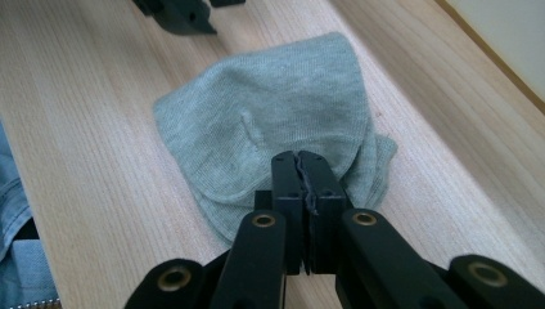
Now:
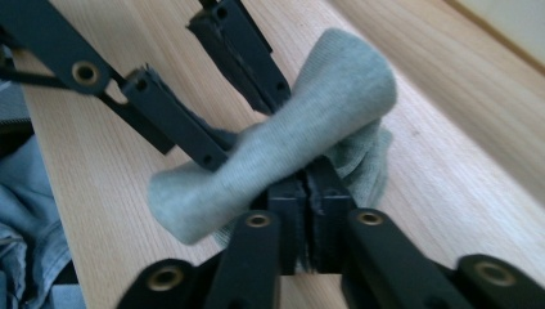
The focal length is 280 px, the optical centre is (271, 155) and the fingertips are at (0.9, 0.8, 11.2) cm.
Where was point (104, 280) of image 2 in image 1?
[68, 241]
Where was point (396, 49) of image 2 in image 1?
[369, 30]
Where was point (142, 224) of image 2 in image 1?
[107, 189]
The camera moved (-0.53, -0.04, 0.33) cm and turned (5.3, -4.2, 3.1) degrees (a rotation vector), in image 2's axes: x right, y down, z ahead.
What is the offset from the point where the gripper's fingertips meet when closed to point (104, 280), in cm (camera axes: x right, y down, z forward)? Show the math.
Same point in image 1: (68, 241)
Lens distortion: small
Without the rotation = (68, 241) rotated by (-5.3, 4.2, -3.1) degrees = (97, 276)
Disparity in x = 97 - 104 = -7 px, too small to triangulate
Depth by eye ~ 12.2 cm
Right of the camera = (x - centre x) * depth / focal length = (104 - 271) * 12.2 / 280 = -7.3 cm
Down from the camera = (y - centre y) * depth / focal length = (280 - 155) * 12.2 / 280 = 5.4 cm
Offset = (right, down, depth) - fingertips = (-7.3, 5.4, 12.2) - (0.9, 0.8, 11.2) = (-8.2, 4.6, 1.0) cm
Between the fingers? no
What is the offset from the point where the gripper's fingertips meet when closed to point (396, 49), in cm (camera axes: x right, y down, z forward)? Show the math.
Same point in image 1: (369, 30)
Lens distortion: small
Without the rotation = (369, 30) rotated by (-5.3, 4.2, -3.1) degrees = (382, 51)
Disparity in x = 382 - 396 = -14 px
Pixels from centre = 382 - 271 = 111 px
Depth = (focal length * move right - pixels from centre * move ahead) / disparity = (280 * (-0.53) - 111 * 0.33) / (-14) = (-148.4 - 36.63) / (-14) = -185.03 / (-14) = 13.2 cm
Right of the camera = (x - centre x) * depth / focal length = (396 - 271) * 13.2 / 280 = 5.9 cm
Down from the camera = (y - centre y) * depth / focal length = (49 - 155) * 13.2 / 280 = -5.0 cm
Offset = (right, down, depth) - fingertips = (5.9, -5.0, 13.2) - (0.9, 0.8, 11.2) = (5.0, -5.8, 2.0) cm
Between the fingers? no
